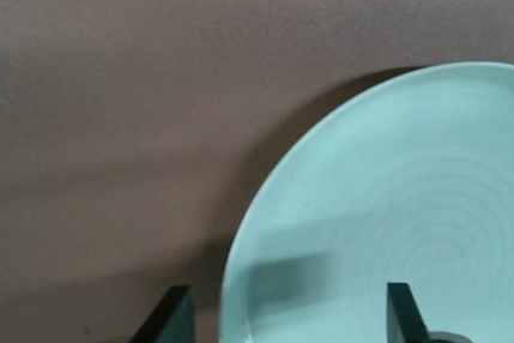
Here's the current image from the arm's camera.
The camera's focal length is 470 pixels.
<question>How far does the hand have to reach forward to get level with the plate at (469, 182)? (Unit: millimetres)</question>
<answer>32</answer>
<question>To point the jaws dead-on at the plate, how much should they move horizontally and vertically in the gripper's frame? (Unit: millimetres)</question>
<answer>right: 72 / up: 37</answer>
